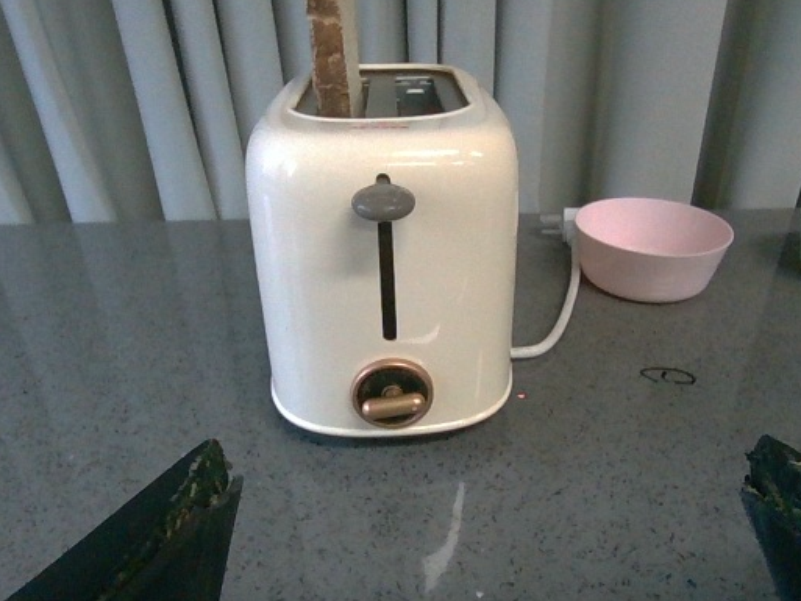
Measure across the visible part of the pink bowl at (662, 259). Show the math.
True size ≈ 10.0 cm
Opposite edges: (580, 250), (725, 250)
Apparent size = 725 - 580 = 145 px
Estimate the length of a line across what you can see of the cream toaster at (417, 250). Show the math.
True size ≈ 11.6 cm
Opposite edges: (255, 250), (514, 250)
Apparent size = 514 - 255 = 259 px
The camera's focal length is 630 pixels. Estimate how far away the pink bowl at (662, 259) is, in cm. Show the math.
Depth = focal length * true size / apparent size = 630 * 10.0 / 145 = 43.4 cm
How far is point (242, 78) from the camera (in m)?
0.547
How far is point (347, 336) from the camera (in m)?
0.280
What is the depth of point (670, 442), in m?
0.328
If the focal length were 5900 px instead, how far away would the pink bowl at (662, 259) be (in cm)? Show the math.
Depth = focal length * true size / apparent size = 5900 * 10.0 / 145 = 406.9 cm
